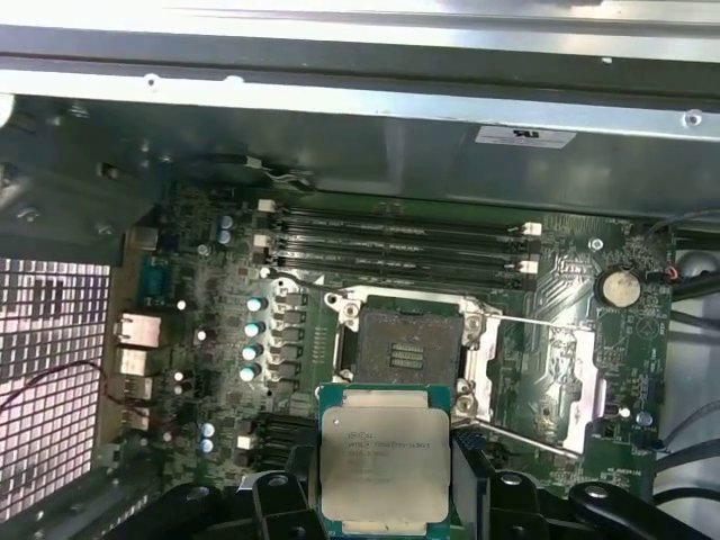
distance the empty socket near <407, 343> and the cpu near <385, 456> 4.5 inches
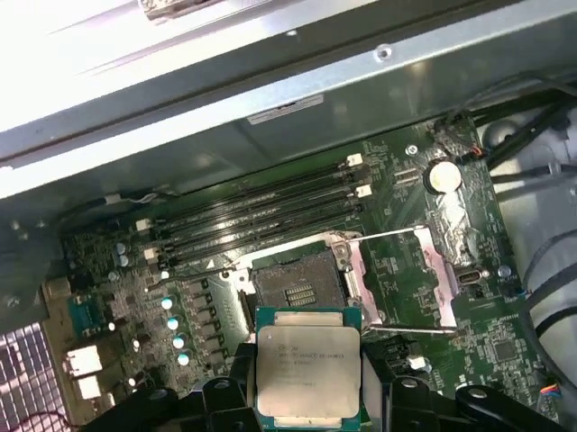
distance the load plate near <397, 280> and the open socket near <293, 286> 2.8 inches
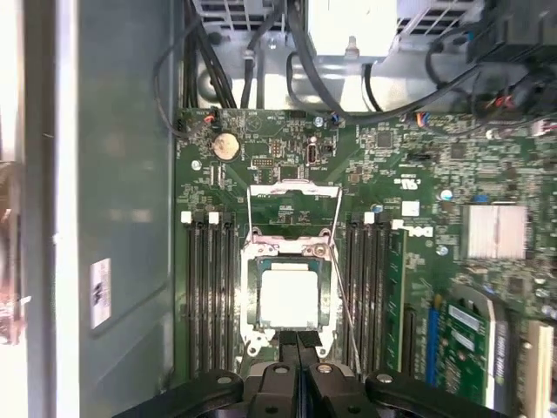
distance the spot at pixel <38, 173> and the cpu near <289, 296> 7.6 inches
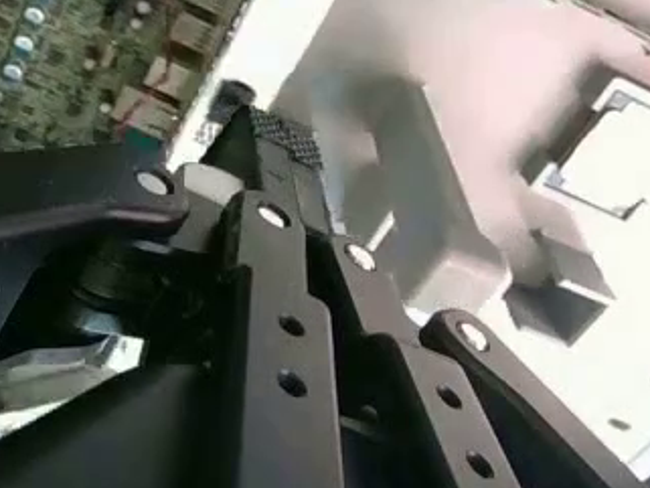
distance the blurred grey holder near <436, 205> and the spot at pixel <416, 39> 4.3 inches
